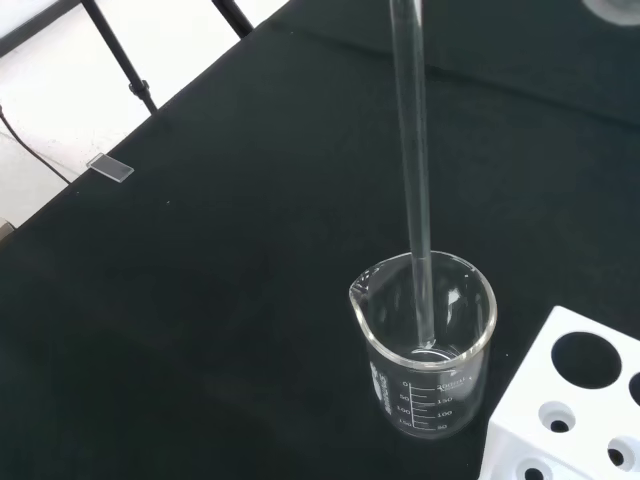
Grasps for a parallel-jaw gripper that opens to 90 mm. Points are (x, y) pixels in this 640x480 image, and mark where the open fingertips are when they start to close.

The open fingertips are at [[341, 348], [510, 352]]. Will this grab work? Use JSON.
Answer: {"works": true}

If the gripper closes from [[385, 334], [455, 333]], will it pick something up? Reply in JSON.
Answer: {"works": false, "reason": "too_narrow"}

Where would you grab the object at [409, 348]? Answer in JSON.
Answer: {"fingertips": [[338, 334], [506, 333]]}

